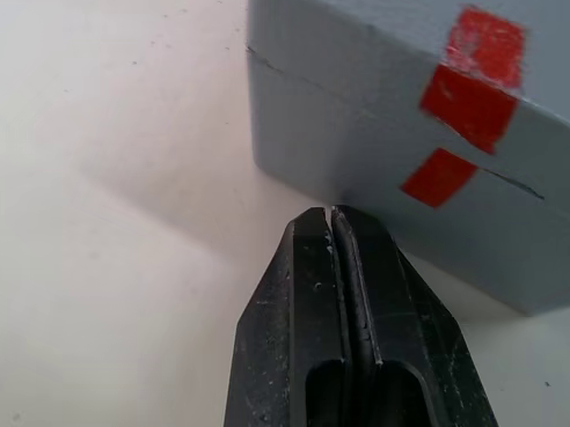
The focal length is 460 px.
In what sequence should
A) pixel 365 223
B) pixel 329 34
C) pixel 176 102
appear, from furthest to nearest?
pixel 176 102 > pixel 365 223 > pixel 329 34

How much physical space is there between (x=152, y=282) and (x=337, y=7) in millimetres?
66

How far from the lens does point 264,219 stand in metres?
0.103

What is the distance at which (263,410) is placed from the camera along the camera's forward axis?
54 millimetres

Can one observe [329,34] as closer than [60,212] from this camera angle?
Yes

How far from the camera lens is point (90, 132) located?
106mm

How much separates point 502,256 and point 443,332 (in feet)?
0.087

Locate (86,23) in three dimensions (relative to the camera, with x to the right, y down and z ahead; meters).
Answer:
(-0.052, -0.049, 0.116)

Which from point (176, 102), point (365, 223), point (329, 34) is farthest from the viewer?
point (176, 102)

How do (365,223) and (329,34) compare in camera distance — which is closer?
(329,34)

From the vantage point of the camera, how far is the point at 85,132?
106mm

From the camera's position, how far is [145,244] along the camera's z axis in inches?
3.87

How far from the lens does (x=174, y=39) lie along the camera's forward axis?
11.7 cm

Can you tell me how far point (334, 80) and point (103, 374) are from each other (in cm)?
6.9

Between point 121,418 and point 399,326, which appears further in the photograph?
point 121,418

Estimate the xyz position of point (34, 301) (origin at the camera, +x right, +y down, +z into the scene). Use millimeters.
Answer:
(-50, 18, 92)

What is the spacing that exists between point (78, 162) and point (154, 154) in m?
0.017

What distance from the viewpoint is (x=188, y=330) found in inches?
3.64

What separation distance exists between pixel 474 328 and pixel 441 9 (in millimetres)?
68

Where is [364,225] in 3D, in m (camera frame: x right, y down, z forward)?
(0.014, 0.002, 0.082)

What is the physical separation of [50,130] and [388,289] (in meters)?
0.085

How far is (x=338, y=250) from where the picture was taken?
0.266 ft

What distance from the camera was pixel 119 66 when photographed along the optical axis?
0.369 feet
